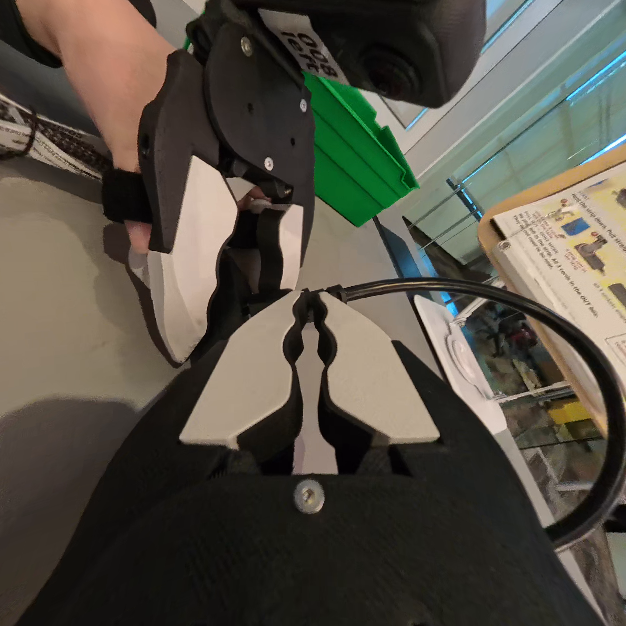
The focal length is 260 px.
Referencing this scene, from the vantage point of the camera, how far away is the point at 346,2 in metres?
0.080

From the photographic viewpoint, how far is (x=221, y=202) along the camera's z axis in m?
0.120

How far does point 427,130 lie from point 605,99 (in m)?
2.273

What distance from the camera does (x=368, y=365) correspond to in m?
0.086

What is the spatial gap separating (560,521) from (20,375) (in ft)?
0.683

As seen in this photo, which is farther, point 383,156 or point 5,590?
point 383,156

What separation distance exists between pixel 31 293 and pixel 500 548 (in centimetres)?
17.8

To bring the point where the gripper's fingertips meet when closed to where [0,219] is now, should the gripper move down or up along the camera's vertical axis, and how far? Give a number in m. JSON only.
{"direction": "up", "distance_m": 0.037}

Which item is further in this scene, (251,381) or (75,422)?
(75,422)

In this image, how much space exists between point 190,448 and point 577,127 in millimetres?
5433

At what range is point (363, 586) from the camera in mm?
40

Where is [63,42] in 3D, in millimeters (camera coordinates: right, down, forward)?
(-109, -118, 115)

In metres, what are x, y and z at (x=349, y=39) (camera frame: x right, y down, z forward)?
(0.012, -0.094, 0.090)

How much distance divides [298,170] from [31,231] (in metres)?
0.137

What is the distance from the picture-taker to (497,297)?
0.421ft

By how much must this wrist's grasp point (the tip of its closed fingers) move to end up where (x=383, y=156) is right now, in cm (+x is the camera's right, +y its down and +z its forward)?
(8.9, -18.7, 17.9)

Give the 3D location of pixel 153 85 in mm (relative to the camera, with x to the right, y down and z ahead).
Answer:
(-72, -102, 118)

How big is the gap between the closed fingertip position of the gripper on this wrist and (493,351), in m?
4.539

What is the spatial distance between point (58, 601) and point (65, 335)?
108 millimetres

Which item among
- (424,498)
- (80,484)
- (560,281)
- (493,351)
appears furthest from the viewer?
(493,351)

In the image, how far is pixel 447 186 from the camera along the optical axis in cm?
364.2

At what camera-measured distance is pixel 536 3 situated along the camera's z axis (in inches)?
87.32

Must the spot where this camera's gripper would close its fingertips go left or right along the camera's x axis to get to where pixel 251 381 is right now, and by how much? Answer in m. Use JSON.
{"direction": "left", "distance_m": 0.018}

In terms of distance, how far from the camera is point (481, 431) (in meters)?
0.065

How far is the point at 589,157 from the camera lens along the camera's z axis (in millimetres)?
3931

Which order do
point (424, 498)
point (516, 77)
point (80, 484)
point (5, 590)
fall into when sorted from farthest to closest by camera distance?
point (516, 77) → point (80, 484) → point (5, 590) → point (424, 498)
